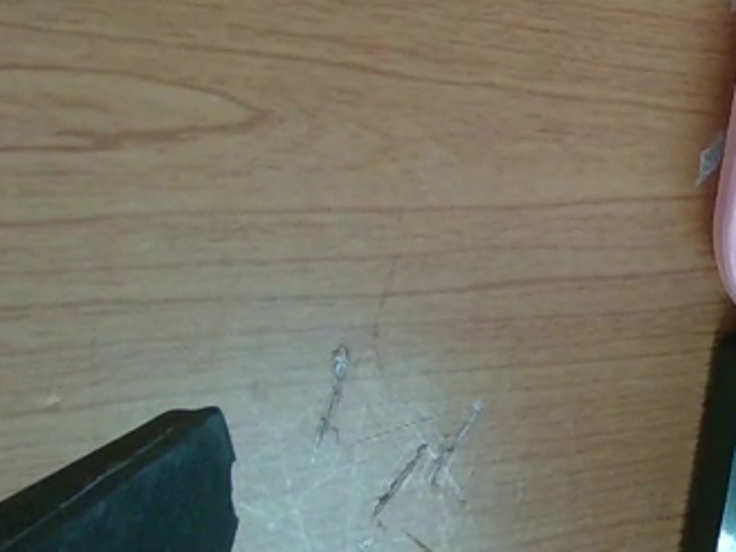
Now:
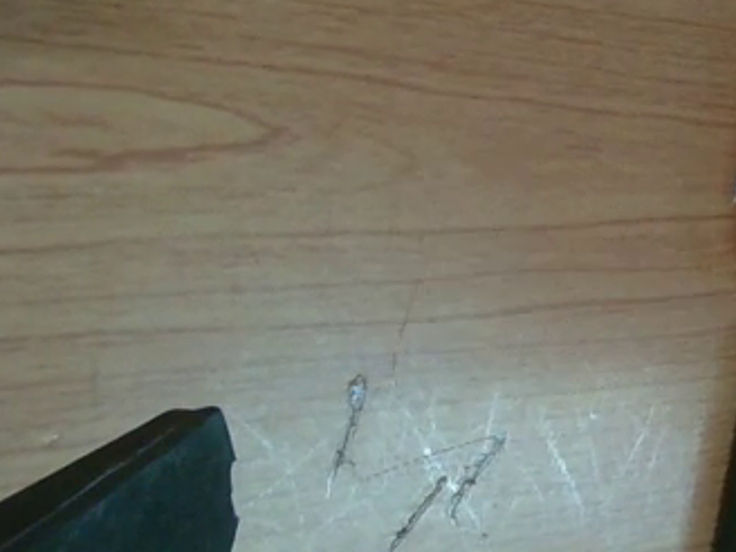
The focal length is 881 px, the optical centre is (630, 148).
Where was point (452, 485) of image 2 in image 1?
[432, 453]
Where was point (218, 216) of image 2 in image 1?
[208, 193]
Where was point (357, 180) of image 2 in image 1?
[338, 160]
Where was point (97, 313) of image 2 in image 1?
[96, 283]
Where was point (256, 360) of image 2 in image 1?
[245, 329]
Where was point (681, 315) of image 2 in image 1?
[648, 291]
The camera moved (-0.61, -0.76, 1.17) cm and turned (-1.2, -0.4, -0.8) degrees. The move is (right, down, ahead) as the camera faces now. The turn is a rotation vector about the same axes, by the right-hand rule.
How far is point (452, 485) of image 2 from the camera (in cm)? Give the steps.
In image 1: (432, 453)
Lens distortion: small
Corrected for the turn = (432, 453) rotated by (1.2, 0.4, 0.8) degrees = (436, 429)
Shift in y = 429 - 485 = -56 px
Pixels from centre = 429 - 148 = 281 px
Depth = (focal length * move down - pixels from centre * move ahead) / shift = (881 * (-0.76) - 281 * 1.17) / (-56) = (-669.56 - 328.77) / (-56) = -998.33 / (-56) = 17.8 cm
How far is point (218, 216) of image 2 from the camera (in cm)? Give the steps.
In image 1: (208, 193)
Lens distortion: small
Corrected for the turn = (208, 193) rotated by (1.2, 0.4, 0.8) degrees = (215, 169)
Shift in y = 169 - 216 = -47 px
Pixels from centre = 169 - 148 = 21 px
Depth = (focal length * move down - pixels from centre * move ahead) / shift = (881 * (-0.76) - 21 * 1.17) / (-47) = (-669.56 - 24.57) / (-47) = -694.13 / (-47) = 14.8 cm
